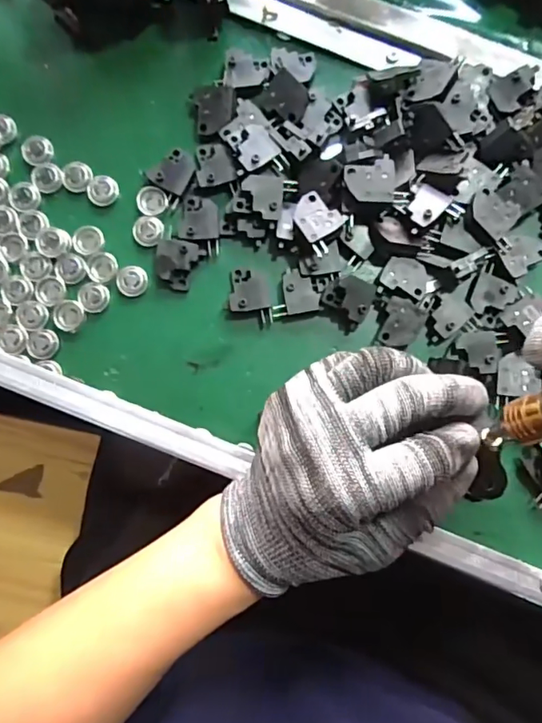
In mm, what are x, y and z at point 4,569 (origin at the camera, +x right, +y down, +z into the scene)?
(-284, 221, 539)

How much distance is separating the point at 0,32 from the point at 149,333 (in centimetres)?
21.3

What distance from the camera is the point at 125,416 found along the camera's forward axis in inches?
11.52

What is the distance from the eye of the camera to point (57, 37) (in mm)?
319

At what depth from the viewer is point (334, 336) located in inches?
12.03

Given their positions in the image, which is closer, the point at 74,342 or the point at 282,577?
the point at 282,577

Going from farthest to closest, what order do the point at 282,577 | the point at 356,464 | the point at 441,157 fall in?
the point at 441,157 > the point at 282,577 > the point at 356,464

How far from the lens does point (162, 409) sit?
30.1cm

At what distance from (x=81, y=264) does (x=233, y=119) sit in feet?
0.414

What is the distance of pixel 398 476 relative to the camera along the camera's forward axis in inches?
7.67

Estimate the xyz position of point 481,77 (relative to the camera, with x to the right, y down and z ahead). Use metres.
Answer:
(0.127, -0.170, 0.304)

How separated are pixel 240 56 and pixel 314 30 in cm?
5.0

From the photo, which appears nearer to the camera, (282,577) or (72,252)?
(282,577)

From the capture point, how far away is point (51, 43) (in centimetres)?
31.9

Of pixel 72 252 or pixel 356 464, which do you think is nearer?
pixel 356 464

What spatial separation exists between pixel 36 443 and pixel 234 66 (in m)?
0.400

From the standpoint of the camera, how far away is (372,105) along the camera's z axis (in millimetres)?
309

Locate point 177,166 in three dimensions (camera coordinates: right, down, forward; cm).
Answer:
(-5.7, -11.8, 30.6)

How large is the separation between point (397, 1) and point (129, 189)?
0.678ft

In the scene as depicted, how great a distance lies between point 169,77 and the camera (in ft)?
1.045

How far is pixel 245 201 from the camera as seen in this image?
0.968 ft

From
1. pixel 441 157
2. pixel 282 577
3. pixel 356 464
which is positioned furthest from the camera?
pixel 441 157

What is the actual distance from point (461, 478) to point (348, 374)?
69 mm
